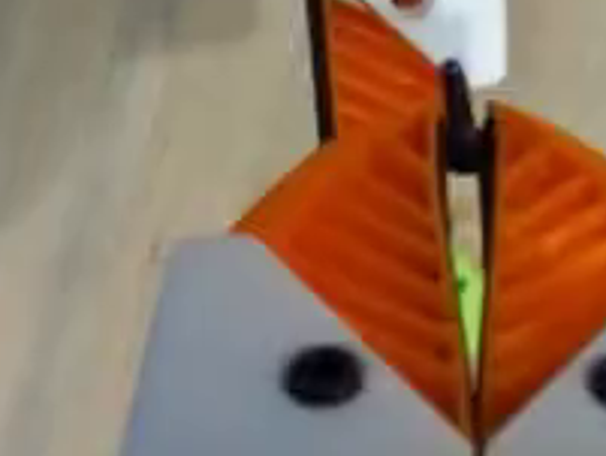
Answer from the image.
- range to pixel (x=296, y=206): 6.8in
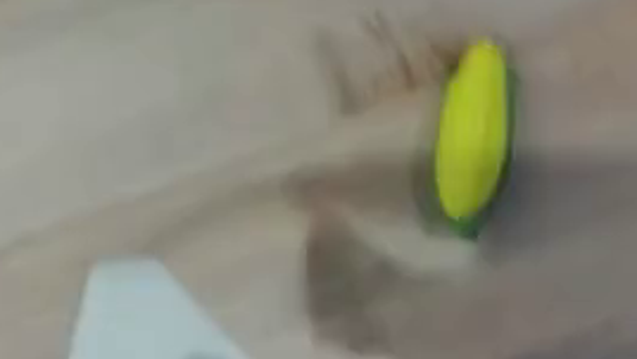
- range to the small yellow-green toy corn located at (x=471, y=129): 16.3in
